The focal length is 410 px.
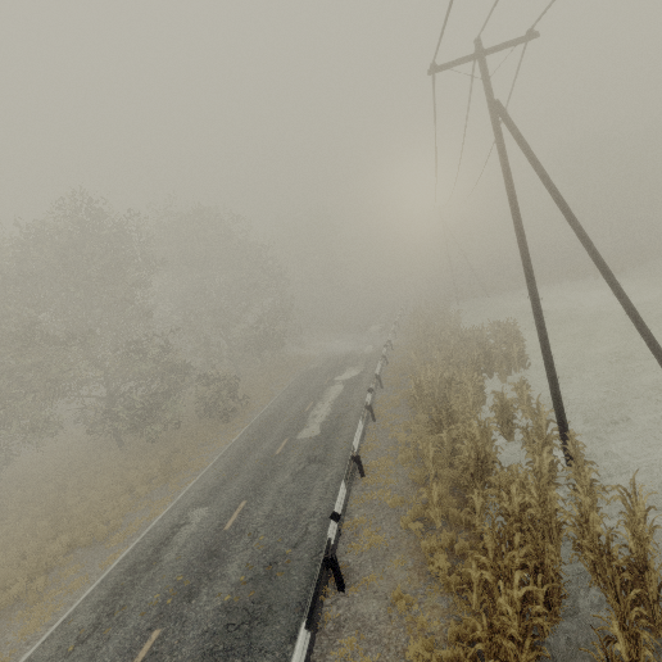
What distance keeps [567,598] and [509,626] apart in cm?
297

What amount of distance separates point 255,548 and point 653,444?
479 inches

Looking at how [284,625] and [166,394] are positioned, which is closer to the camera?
[284,625]

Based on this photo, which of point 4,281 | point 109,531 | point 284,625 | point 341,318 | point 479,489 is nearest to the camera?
point 284,625

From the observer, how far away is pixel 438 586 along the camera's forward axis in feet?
30.2

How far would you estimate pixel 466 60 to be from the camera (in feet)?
34.7

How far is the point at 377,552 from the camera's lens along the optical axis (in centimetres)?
1089

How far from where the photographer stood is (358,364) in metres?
31.2

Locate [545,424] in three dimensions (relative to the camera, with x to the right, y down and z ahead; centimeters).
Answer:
(695, 297, 1314)

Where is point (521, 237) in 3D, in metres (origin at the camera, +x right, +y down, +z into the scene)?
(5.41, -2.65, 11.16)

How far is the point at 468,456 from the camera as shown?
1260cm

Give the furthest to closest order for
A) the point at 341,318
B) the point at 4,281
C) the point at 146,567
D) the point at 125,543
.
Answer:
1. the point at 341,318
2. the point at 4,281
3. the point at 125,543
4. the point at 146,567

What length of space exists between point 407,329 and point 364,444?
84.6 ft

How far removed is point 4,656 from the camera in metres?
11.5

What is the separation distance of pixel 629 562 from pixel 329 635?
19.3 feet

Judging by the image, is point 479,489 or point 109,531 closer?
point 479,489

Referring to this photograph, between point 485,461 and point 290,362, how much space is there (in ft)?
97.4

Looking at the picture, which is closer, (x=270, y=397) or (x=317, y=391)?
(x=317, y=391)

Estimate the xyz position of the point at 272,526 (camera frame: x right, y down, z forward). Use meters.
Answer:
(-1.73, 5.88, 13.06)

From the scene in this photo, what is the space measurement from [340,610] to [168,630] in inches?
158
